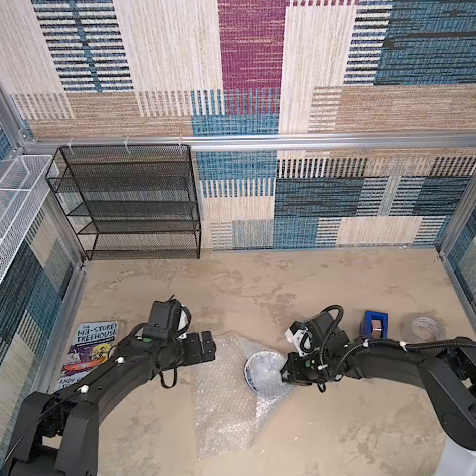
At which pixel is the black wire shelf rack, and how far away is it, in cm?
(121, 201), 112.1 cm
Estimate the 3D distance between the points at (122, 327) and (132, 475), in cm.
37.0
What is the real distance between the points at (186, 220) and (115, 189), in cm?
21.9
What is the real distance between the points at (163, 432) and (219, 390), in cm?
15.9
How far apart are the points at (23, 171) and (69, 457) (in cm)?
76.9
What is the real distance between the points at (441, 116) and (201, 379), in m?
0.876
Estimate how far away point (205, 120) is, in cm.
93.1
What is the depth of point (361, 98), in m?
0.896
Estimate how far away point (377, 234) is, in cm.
124.2
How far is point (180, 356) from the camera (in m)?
0.793
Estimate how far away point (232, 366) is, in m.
0.980
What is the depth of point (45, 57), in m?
0.807
